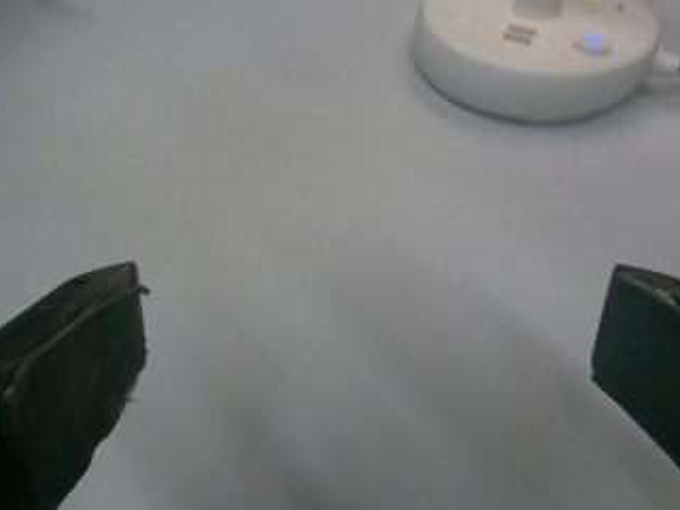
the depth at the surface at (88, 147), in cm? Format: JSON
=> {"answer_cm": 22.2}
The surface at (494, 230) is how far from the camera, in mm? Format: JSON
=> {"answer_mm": 189}
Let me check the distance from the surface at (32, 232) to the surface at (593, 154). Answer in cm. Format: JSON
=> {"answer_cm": 25.2}
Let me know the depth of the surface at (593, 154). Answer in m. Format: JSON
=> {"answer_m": 0.217}
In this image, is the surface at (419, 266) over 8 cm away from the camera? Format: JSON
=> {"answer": true}
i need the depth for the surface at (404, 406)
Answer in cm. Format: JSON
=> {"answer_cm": 14.6}
